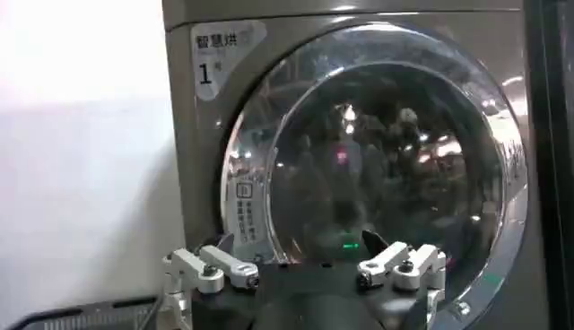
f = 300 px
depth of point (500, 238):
513 millimetres.
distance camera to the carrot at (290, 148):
No carrot in view.
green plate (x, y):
Green plate not visible.
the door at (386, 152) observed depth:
527 millimetres.
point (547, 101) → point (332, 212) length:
487 millimetres.
